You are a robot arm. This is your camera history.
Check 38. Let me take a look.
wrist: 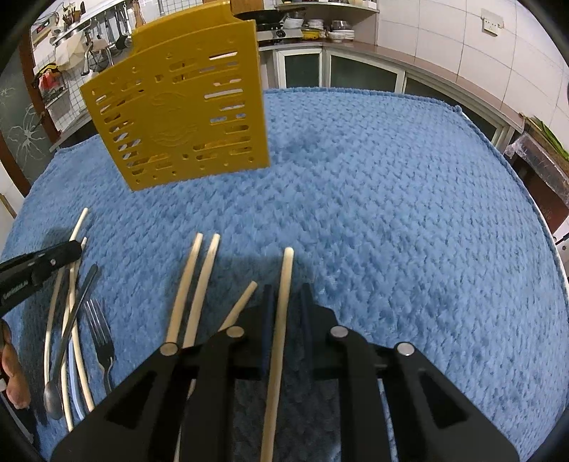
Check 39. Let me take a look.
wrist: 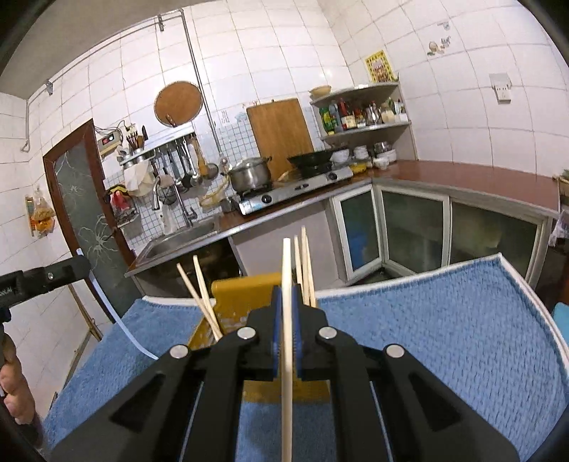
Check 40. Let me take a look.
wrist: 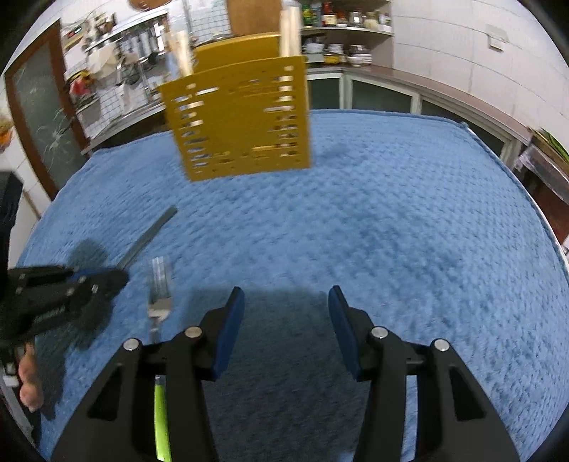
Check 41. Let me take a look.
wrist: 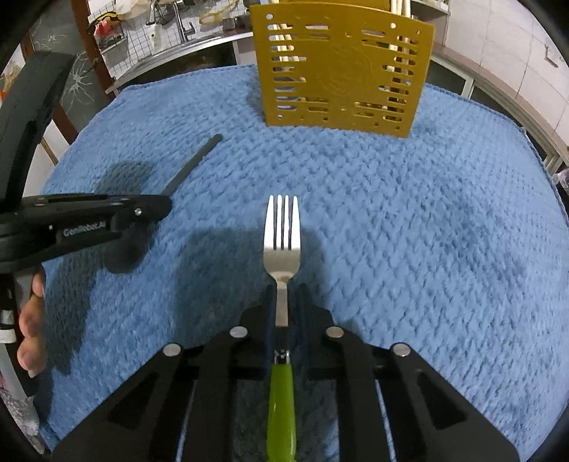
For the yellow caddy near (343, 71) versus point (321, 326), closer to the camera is point (321, 326).
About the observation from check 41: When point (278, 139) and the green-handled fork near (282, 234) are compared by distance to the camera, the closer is the green-handled fork near (282, 234).
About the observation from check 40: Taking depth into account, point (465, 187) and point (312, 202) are 20.9 cm apart.
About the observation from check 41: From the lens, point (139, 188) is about 18.3 cm away.
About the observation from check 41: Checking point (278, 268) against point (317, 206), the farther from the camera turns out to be point (317, 206).
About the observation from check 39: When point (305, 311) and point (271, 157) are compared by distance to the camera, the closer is point (305, 311).
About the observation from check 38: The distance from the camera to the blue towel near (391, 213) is 15.8 cm.
